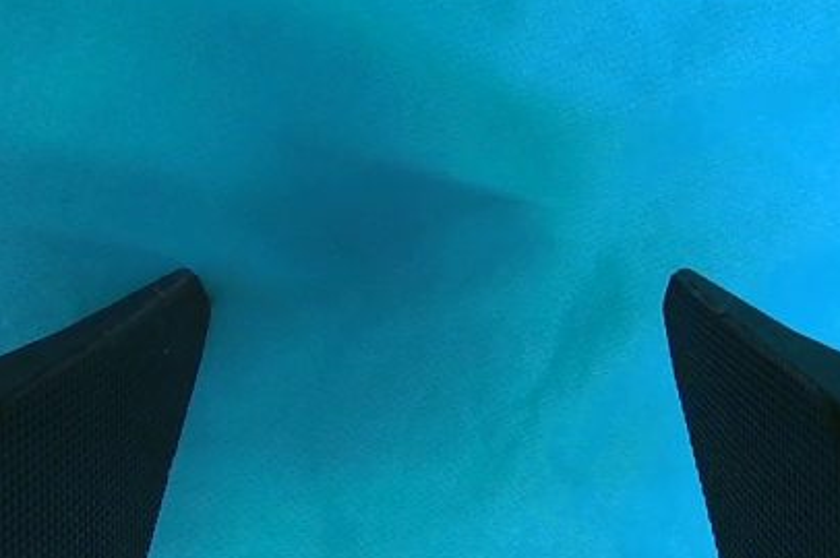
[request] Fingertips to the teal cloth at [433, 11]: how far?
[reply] It measures 5.3 centimetres.
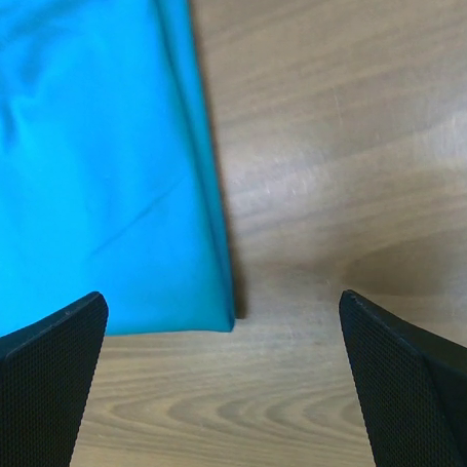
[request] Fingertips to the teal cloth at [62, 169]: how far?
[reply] It measures 15.4 centimetres.
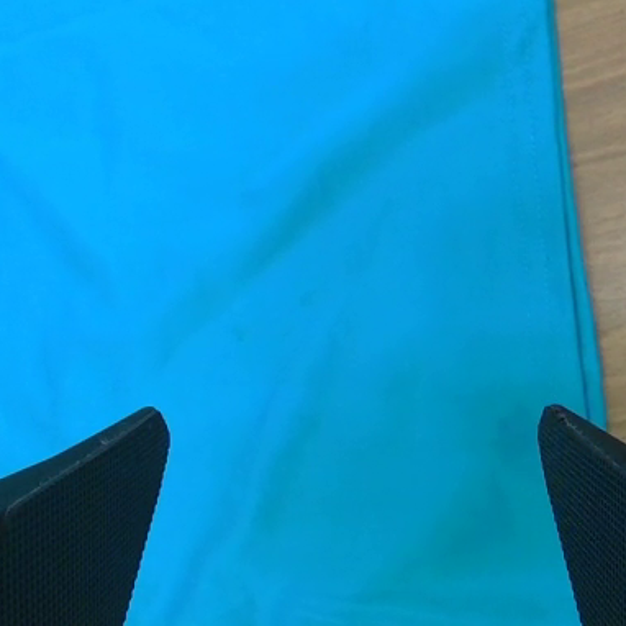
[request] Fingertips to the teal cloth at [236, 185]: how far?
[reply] It measures 17.6 centimetres.
